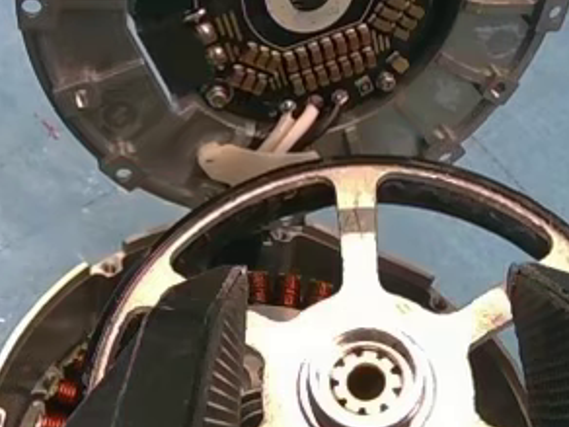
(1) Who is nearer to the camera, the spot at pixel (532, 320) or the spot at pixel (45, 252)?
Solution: The spot at pixel (532, 320).
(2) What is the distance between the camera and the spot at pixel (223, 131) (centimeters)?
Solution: 13.9 centimetres.
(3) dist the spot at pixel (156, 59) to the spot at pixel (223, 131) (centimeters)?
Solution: 1.9 centimetres.
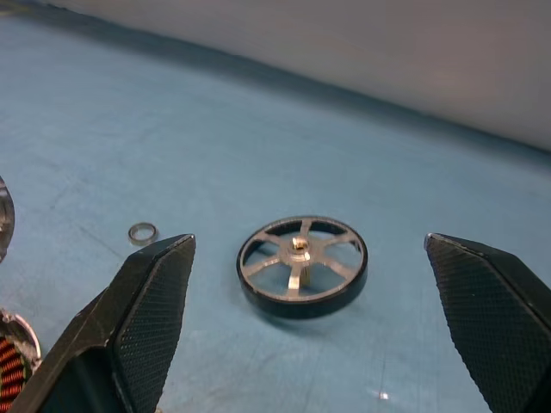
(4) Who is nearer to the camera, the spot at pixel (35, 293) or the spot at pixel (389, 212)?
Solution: The spot at pixel (35, 293).
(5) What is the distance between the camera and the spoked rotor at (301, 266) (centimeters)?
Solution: 21.0 centimetres.
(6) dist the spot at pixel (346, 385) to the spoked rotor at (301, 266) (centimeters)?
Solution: 7.0 centimetres.
